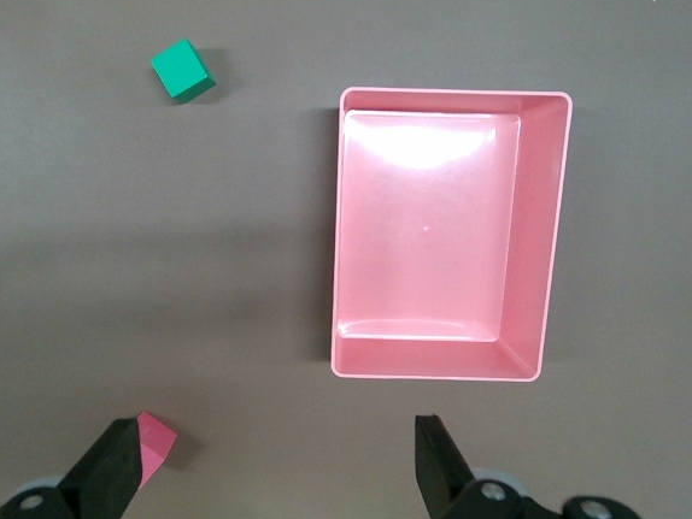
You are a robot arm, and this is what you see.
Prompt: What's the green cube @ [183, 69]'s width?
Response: 5.3 centimeters.

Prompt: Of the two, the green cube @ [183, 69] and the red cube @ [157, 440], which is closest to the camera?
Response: The green cube.

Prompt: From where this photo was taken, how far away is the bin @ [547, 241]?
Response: 51.0 centimeters.

